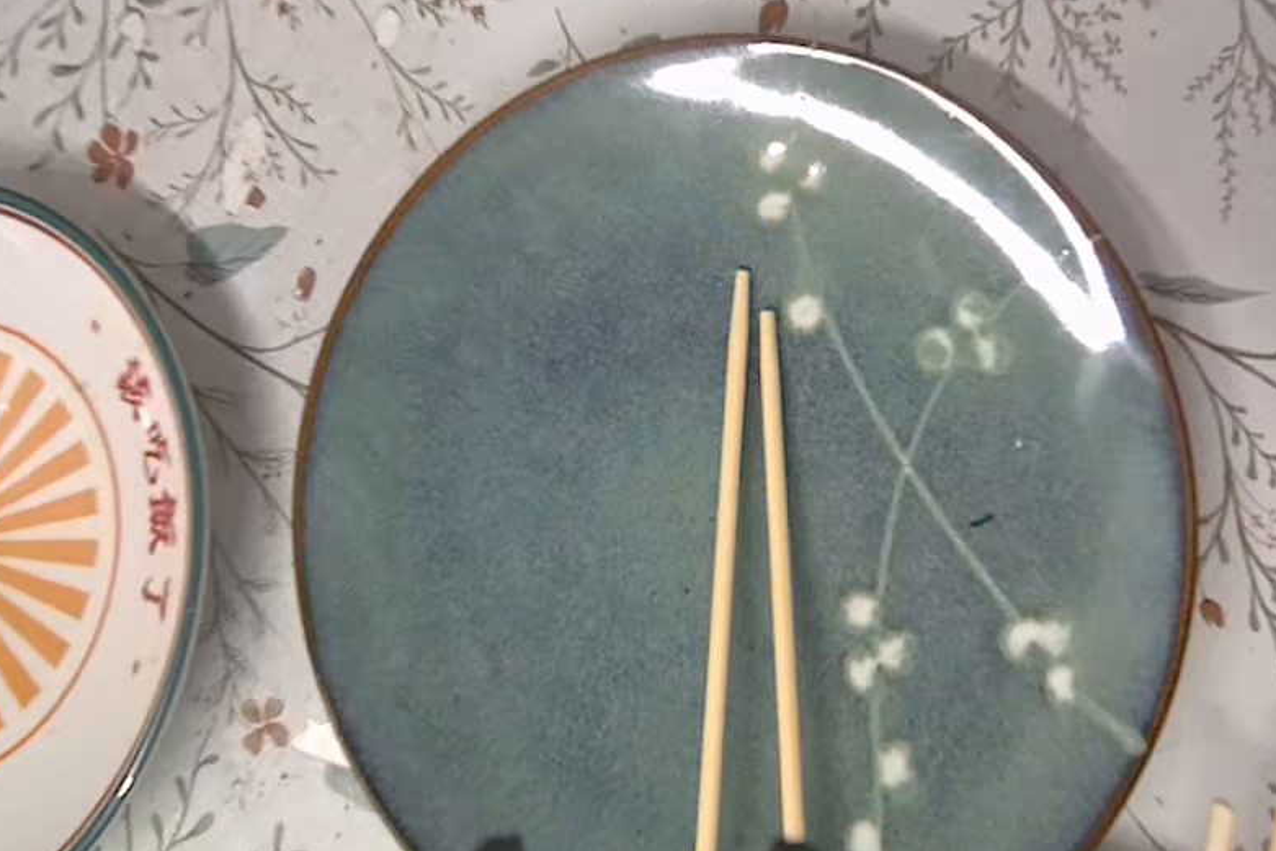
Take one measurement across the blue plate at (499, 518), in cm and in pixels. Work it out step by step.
True size ≈ 21.4 cm
Opposite edges: (294, 567), (1187, 471)
Apparent size = √((1187 - 294)² + (567 - 471)²) = 898 px
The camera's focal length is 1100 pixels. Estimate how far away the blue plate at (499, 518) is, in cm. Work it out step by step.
Depth = focal length × true size / apparent size = 1100 × 21.4 / 898 = 26.2 cm
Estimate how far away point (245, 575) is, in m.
0.306
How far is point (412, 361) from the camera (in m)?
0.287
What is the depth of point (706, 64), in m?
0.279
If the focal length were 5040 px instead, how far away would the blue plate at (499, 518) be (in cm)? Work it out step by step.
Depth = focal length × true size / apparent size = 5040 × 21.4 / 898 = 120.1 cm
